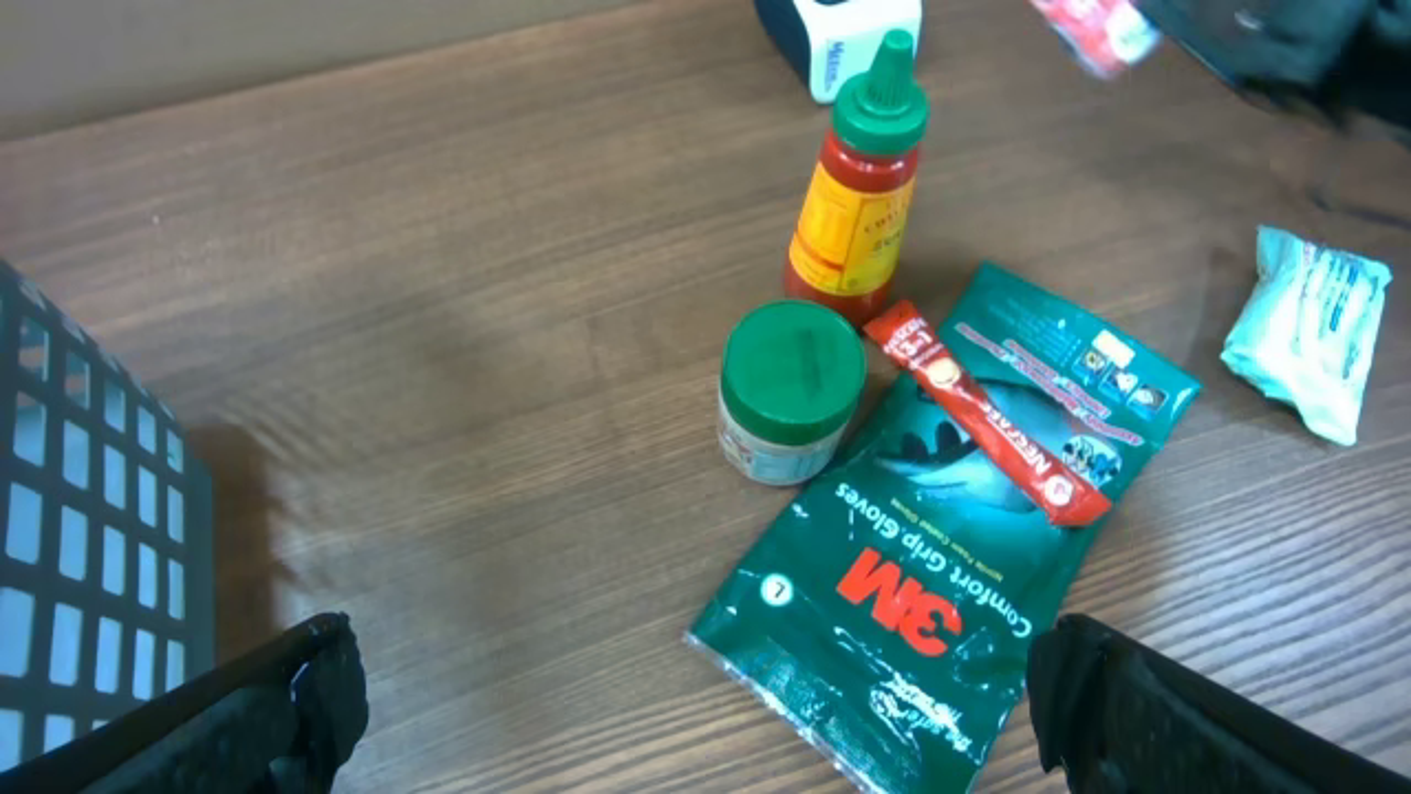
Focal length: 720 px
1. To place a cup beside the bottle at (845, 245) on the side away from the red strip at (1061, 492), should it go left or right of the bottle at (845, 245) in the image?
left
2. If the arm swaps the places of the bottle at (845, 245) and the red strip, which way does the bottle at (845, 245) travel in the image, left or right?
right
